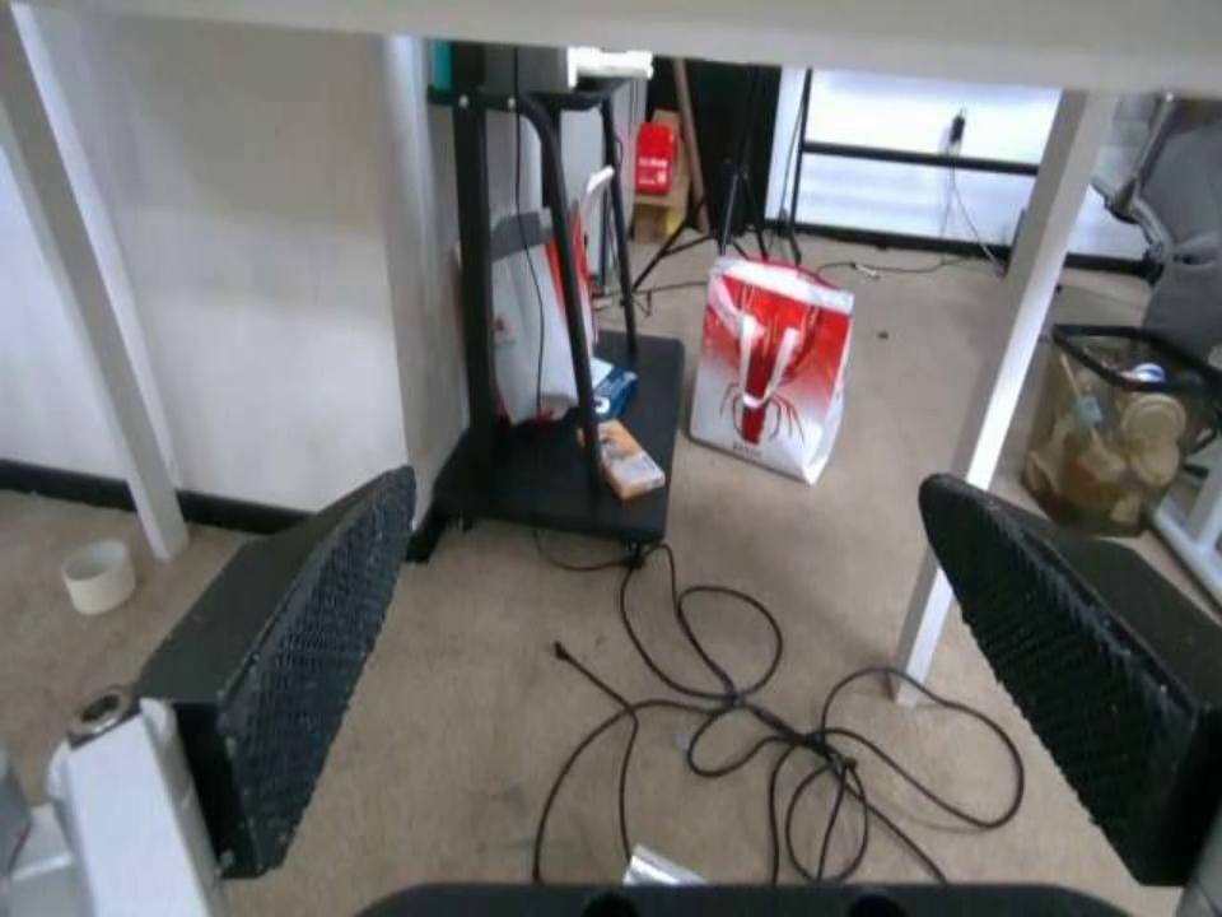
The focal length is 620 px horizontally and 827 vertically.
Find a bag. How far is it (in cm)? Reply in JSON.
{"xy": [774, 352], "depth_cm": 125.4}
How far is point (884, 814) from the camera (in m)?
0.77
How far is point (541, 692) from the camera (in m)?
0.90
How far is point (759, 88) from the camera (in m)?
2.55
